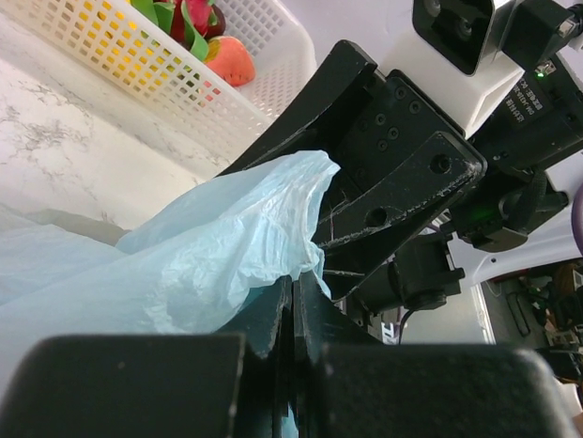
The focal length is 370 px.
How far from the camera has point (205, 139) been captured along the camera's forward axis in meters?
0.415

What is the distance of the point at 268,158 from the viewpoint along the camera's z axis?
0.171 m

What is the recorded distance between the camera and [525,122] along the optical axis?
7.62 inches

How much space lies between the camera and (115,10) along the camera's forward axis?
11.26 inches

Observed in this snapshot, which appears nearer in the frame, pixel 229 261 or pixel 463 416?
pixel 463 416

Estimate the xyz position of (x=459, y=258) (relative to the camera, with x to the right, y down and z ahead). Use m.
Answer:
(0.203, 0.048, 0.440)

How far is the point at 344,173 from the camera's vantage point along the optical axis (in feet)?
0.617

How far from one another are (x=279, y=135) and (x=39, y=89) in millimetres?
265

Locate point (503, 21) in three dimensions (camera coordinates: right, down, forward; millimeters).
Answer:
(75, -70, 128)

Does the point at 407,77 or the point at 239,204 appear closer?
the point at 239,204

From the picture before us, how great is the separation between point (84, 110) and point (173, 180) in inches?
3.96

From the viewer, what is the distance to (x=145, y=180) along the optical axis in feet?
1.172

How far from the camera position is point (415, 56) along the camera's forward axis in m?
0.163

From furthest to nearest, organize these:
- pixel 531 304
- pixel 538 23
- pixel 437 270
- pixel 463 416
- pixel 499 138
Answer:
pixel 531 304 → pixel 437 270 → pixel 499 138 → pixel 538 23 → pixel 463 416

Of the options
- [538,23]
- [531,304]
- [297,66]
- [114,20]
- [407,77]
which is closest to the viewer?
[538,23]

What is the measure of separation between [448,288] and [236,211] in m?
0.376

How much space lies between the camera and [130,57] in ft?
1.080

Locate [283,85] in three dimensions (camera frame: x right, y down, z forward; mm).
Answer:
(-10, -181, 497)

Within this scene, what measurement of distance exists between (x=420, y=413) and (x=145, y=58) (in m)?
0.362

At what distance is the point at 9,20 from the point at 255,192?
13.43 inches

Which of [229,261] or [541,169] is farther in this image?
[541,169]

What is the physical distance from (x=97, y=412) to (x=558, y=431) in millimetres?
37

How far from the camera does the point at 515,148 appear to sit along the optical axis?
0.201m
